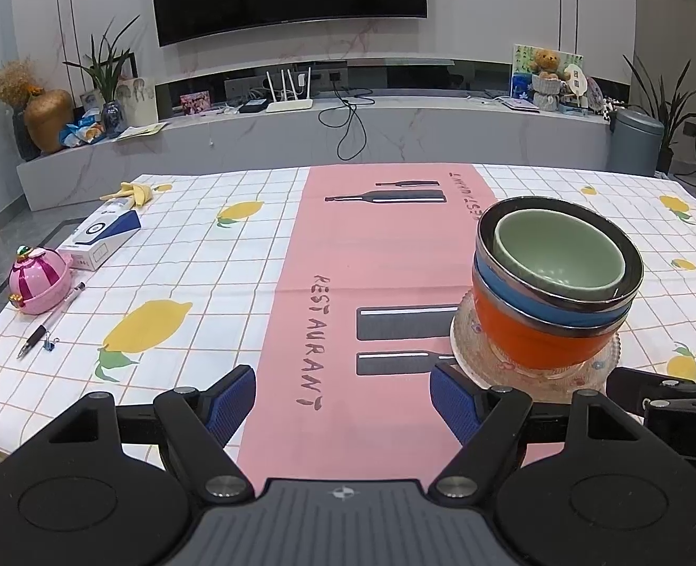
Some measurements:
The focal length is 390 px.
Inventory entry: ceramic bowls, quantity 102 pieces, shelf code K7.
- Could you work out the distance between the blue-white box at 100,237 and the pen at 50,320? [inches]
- Roughly 5.6 inches.
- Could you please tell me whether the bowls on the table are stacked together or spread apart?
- The bowls are stacked together.
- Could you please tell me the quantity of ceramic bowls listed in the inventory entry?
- 102 pieces
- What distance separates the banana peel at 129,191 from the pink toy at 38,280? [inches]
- Roughly 11.4 inches.
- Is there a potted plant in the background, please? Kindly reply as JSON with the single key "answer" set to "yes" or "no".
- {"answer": "yes"}
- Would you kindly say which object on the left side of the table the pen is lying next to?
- The pen is next to the pink striped object.
